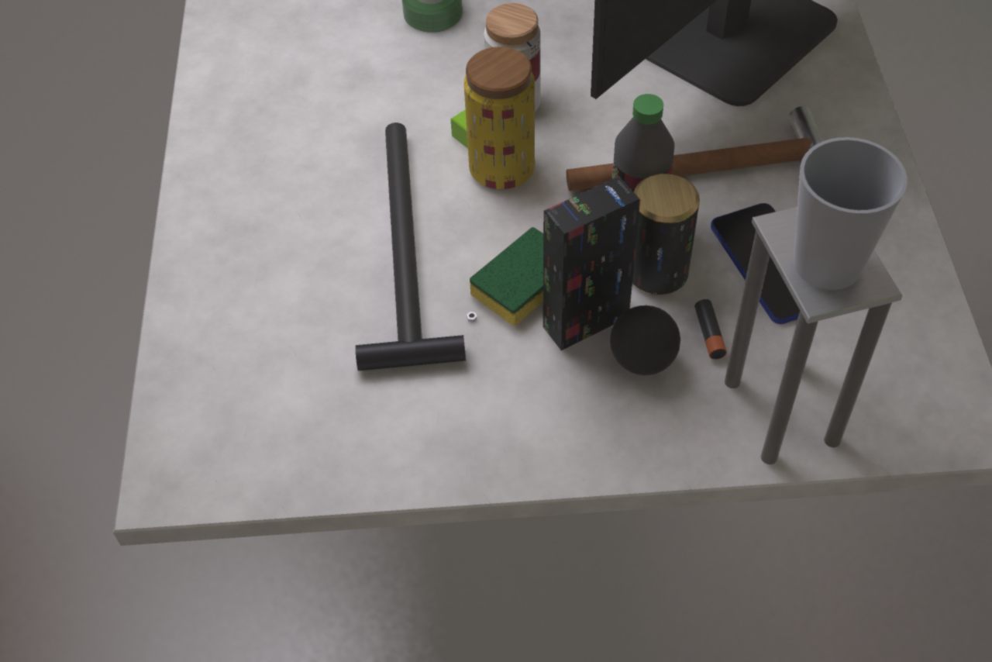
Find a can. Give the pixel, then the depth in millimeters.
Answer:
(665, 233), 1229 millimeters

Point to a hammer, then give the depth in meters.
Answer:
[721,156], 1.398 meters

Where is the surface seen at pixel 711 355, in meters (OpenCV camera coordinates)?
(0.217, 0.025, 1.252)

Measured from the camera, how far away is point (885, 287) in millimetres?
1009

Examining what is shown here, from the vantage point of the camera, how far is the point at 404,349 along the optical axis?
4.088ft

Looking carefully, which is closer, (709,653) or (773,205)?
(773,205)

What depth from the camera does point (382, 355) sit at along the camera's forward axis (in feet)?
4.083

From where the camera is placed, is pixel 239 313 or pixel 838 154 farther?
pixel 239 313

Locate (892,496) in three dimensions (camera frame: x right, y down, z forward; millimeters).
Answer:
(692, 289, 2162)

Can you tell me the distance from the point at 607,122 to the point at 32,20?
2.050 meters

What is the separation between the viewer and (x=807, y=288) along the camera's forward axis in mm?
1011

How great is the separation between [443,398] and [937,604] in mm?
1180

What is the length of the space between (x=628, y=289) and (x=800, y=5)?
0.553 metres

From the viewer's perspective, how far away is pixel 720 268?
133.1 cm

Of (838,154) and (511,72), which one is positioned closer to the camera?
(838,154)

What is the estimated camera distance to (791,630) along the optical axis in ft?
6.625

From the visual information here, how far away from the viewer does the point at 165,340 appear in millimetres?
1293

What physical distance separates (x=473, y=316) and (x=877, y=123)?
0.547 m

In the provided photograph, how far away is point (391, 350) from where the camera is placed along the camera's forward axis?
124.6cm
